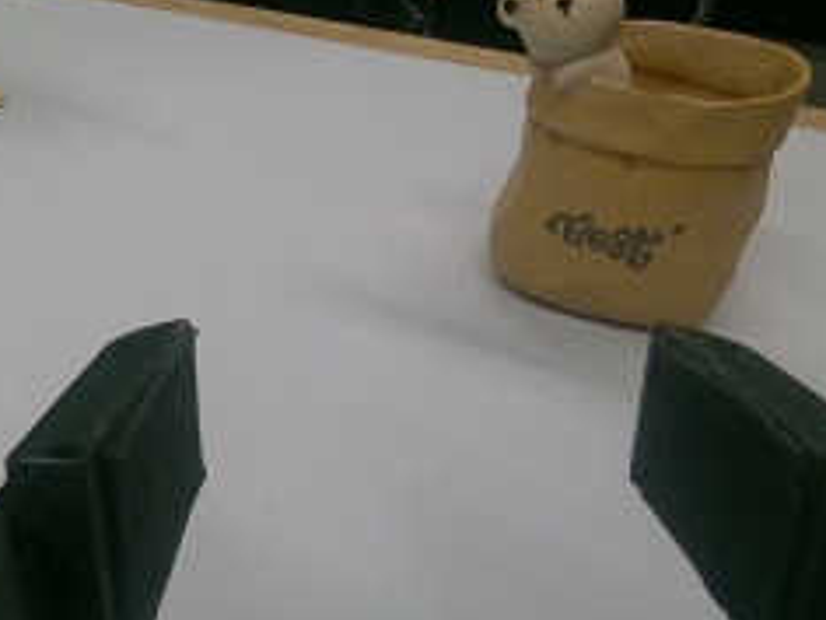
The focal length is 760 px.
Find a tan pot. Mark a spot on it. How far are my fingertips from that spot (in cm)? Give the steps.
Where the fingertips would meet: at (412, 390), depth: about 11.2 cm
Tan pot: at (628, 204), depth: about 21.8 cm
Forward = object depth - fingertip depth = 21.8 - 11.2 = 10.6 cm
Right of the fingertips: about 7.0 cm
Down from the fingertips: about -4.7 cm
Total distance = sqrt(forward^2 + right^2 + down^2) = sqrt(10.6^2 + 7.0^2 + (-4.7)^2) = 13.5 cm
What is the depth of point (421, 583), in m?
0.174
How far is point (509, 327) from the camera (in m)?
0.248
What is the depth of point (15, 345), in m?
0.244
